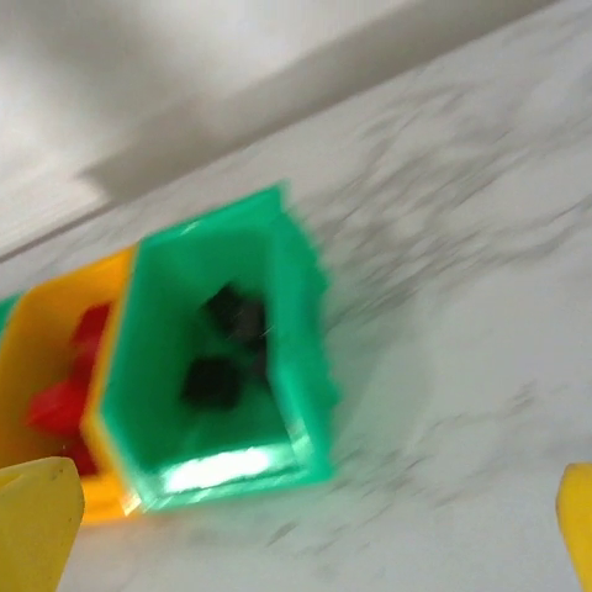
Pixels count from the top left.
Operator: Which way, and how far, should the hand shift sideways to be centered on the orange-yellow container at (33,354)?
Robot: Left 22.3 cm.
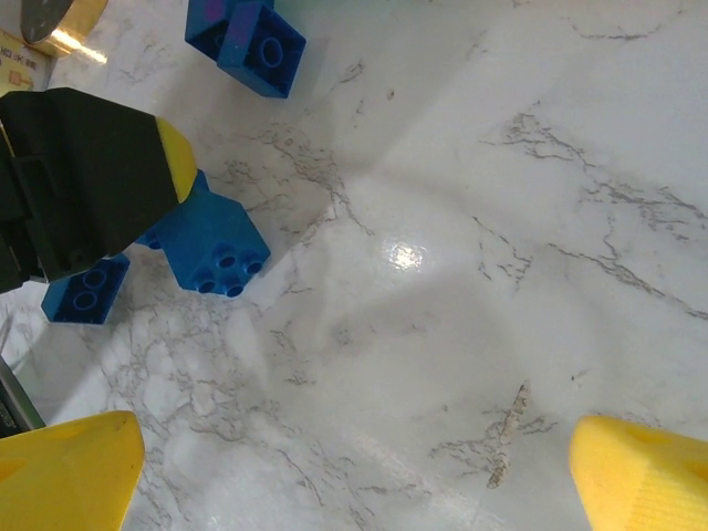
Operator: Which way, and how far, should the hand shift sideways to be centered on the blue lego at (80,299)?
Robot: Left 17.0 cm.
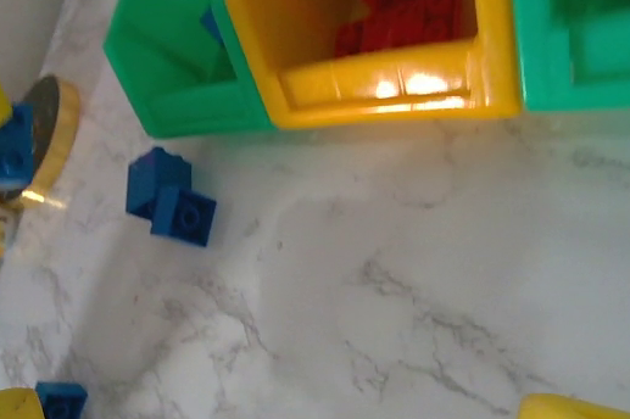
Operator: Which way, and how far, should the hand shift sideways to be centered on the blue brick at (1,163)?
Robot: Left 10.7 cm.
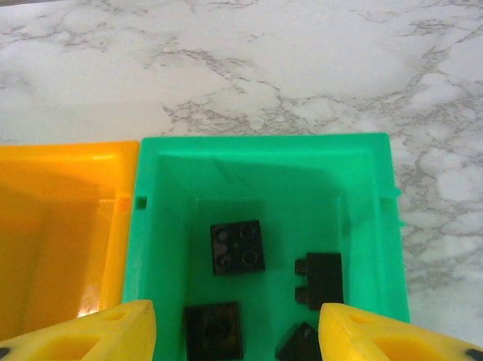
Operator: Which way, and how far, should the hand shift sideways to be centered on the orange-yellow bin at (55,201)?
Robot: Left 13.9 cm.
